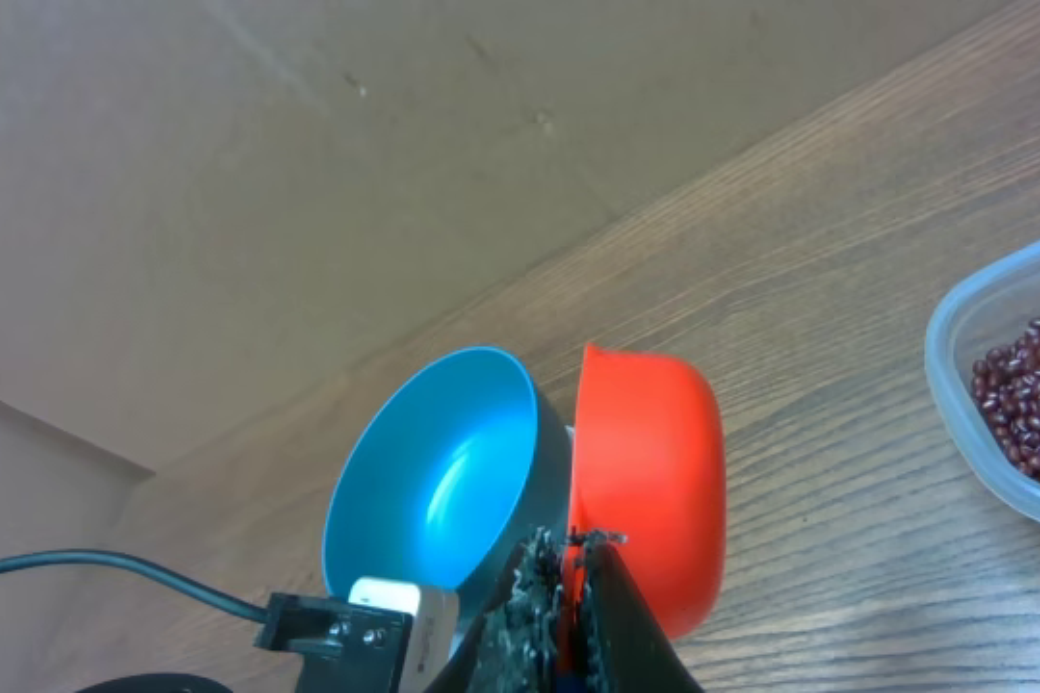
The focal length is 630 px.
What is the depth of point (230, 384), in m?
0.745
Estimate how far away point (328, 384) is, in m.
0.736
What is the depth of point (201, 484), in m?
0.795
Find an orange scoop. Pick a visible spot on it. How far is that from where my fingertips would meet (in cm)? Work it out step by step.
Where the fingertips would meet: at (580, 573), depth ≈ 9.5 cm
Orange scoop: at (650, 436), depth ≈ 10.8 cm
Forward = object depth - fingertip depth = 10.8 - 9.5 = 1.3 cm
Right of the fingertips ≈ 1.2 cm
Down from the fingertips ≈ -1.9 cm
Straight-line distance = √(forward² + right² + down²) = √(1.3² + 1.2² + (-1.9)²) = 2.6 cm
